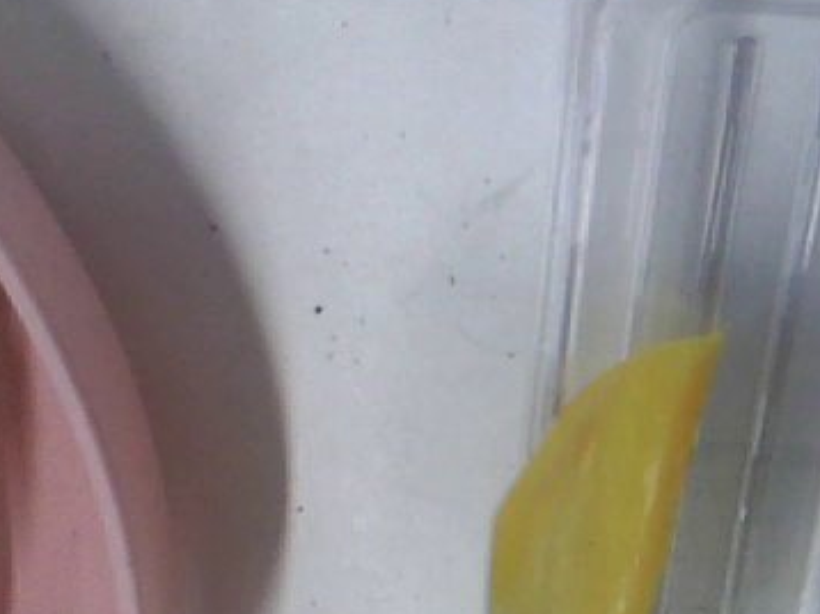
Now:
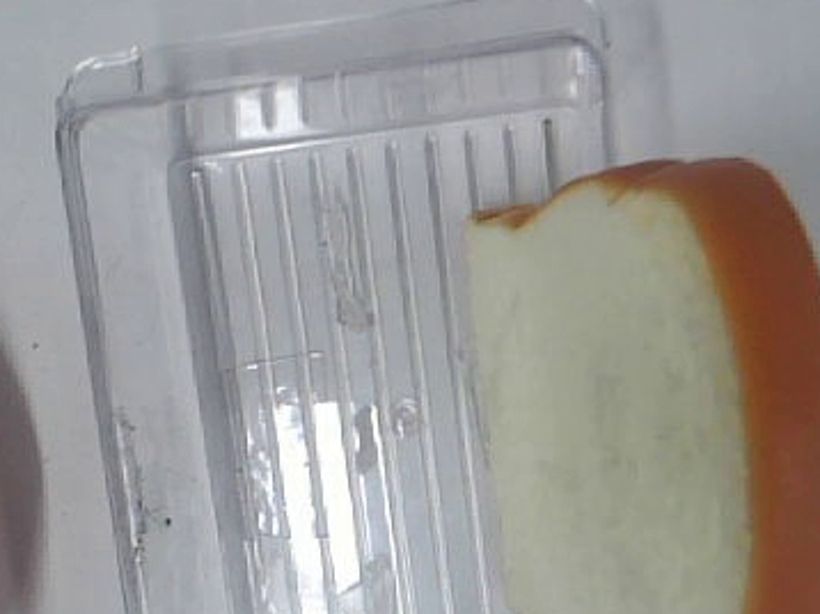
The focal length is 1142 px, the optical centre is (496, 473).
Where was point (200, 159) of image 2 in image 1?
[754, 18]
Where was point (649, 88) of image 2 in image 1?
out of view
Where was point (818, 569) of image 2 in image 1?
out of view
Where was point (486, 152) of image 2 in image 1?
out of view
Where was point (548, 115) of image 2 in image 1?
out of view
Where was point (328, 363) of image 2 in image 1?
out of view
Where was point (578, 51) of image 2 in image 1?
out of view
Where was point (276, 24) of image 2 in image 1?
out of view
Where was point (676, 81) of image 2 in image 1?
out of view
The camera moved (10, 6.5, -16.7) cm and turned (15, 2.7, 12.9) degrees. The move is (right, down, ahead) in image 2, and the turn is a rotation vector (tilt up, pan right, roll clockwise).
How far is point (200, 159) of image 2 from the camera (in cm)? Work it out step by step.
In image 1: (754, 18)
Lens distortion: small
Without the rotation = (754, 18) rotated by (-15, -2.7, -12.9) degrees = (615, 302)
Parallax in x = 615 − 200 = 415 px
Pixels from centre = 615 − 496 = 119 px
Depth = (focal length × move right − pixels from centre × move ahead) / parallax = (1142 × 10 − 119 × (-16.7)) / 415 = (11420 − (-1987.3)) / 415 = 13407.3 / 415 = 32.3 cm
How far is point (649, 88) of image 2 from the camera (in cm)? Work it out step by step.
In image 1: out of view, so can't triangulate
Estimated depth ≈ 31.3 cm
